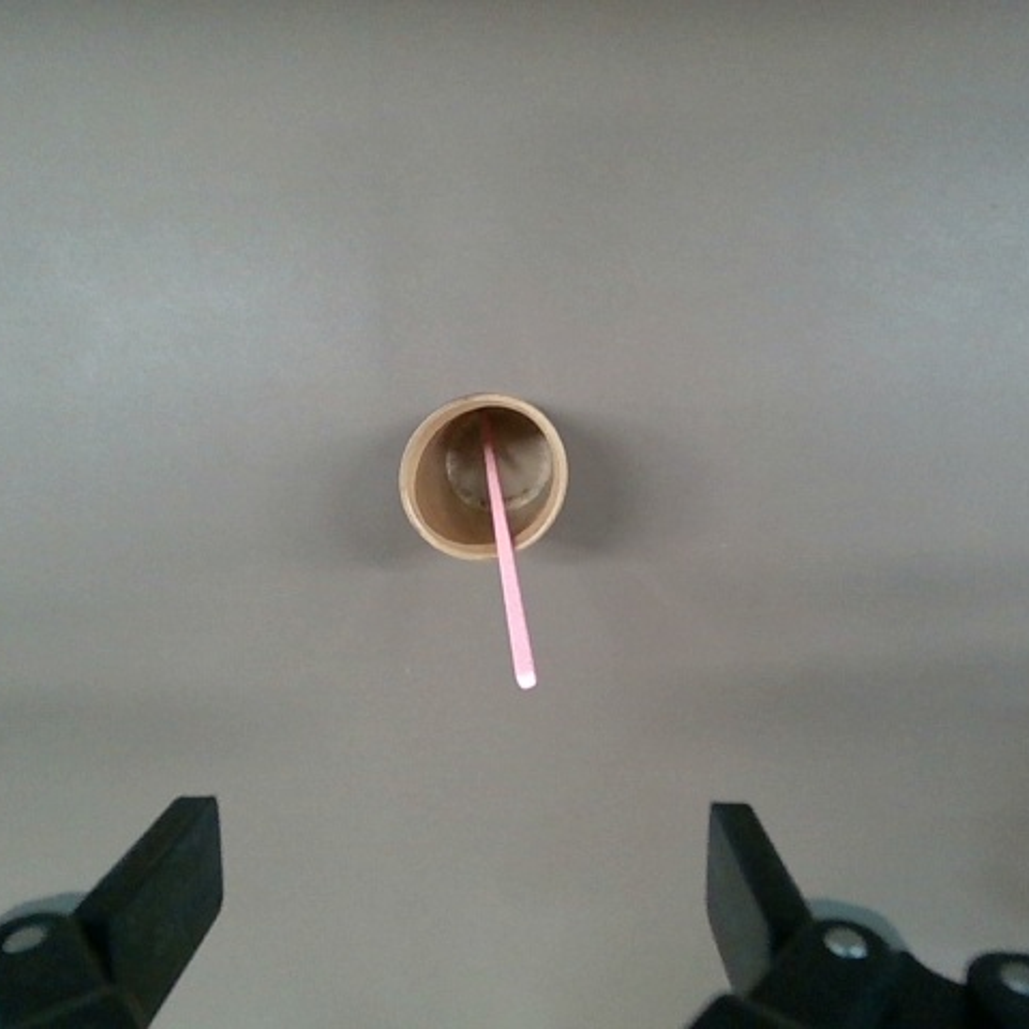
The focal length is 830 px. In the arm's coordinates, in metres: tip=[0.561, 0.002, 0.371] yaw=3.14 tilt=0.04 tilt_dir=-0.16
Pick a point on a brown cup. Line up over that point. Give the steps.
Brown cup: pixel (532, 476)
Spot straight below the gripper: (526, 547)
Offset right in the image ≈ 0.005 m
Offset up in the image ≈ 0.046 m
Image right, in the arm's axes = (cos(yaw), sin(yaw)) = (cos(3.14), sin(3.14)) = (-1.000, 0.002)
Image up, in the arm's axes = (-sin(yaw), cos(yaw)) = (-0.002, -1.000)
Move = offset right · image right + offset up · image up = 0.005 · (-1.000, 0.002) + 0.046 · (-0.002, -1.000) = (-0.005, -0.046) m
Goal = tip + move = (0.561, 0.002) + (-0.005, -0.046) = (0.556, -0.044) m
Length of the move = √((-0.005)² + (-0.046)²) = 0.046 m
Lined up to begin with (within 0.02 m)? 0.046 ≥ 0.02, so no
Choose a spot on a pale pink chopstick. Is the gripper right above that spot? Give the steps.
Pale pink chopstick: pixel (524, 659)
Spot straight below the gripper: (526, 547)
Offset right in the image ≈ 0.004 m
Offset up in the image ≈ -0.018 m
Image right, in the arm's axes = (cos(yaw), sin(yaw)) = (cos(3.14), sin(3.14)) = (-1.000, 0.002)
Image up, in the arm's axes = (-sin(yaw), cos(yaw)) = (-0.002, -1.000)
Move = offset right · image right + offset up · image up = 0.004 · (-1.000, 0.002) + (-0.018) · (-0.002, -1.000) = (-0.004, 0.018) m
Goal = tip + move = (0.561, 0.002) + (-0.004, 0.018) = (0.557, 0.020) m
Length of the move = √((-0.004)² + 0.018²) = 0.018 m
Lined up (within 0.02 m)? 0.018 < 0.02, so yes
